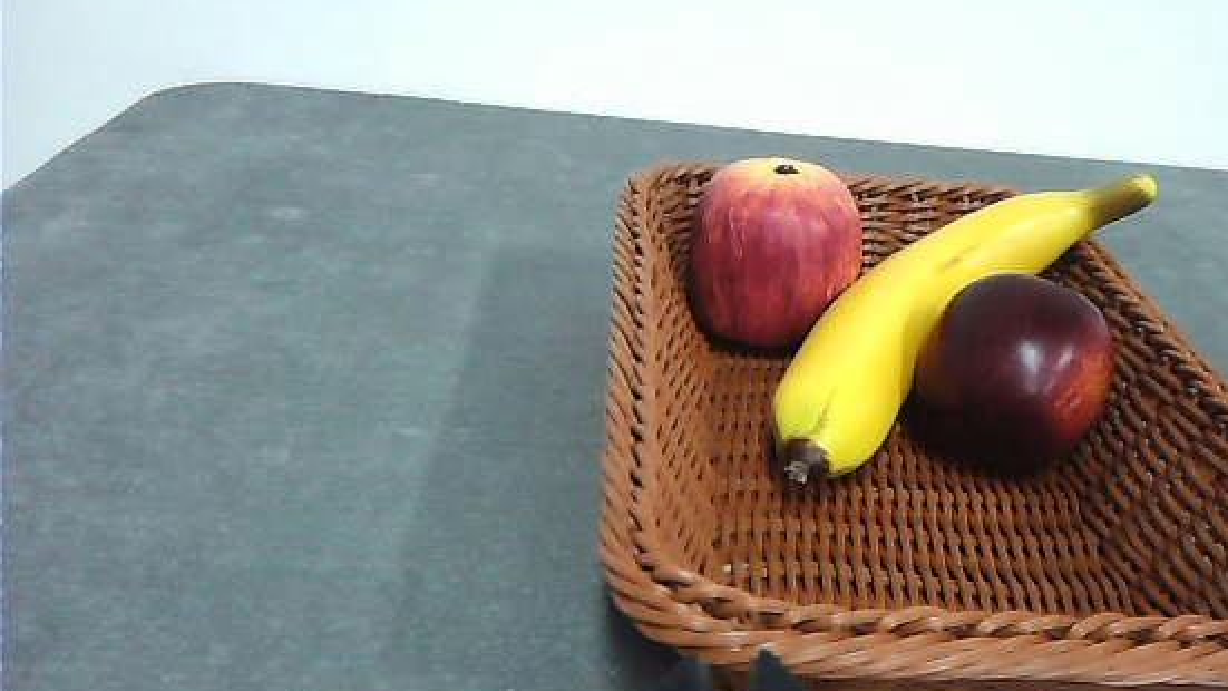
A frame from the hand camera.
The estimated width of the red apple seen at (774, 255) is 7 centimeters.
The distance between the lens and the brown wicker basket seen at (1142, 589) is 31 centimeters.
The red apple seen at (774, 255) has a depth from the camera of 38 centimeters.
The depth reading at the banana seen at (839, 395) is 33 centimeters.
